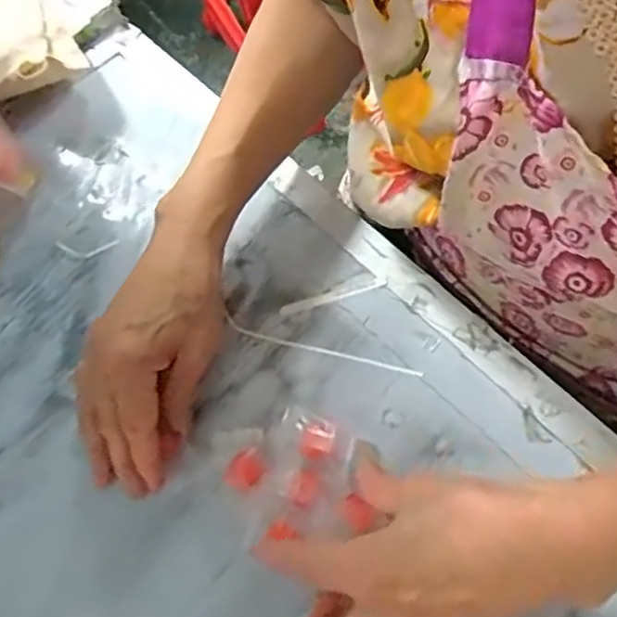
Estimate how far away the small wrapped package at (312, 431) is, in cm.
37.7
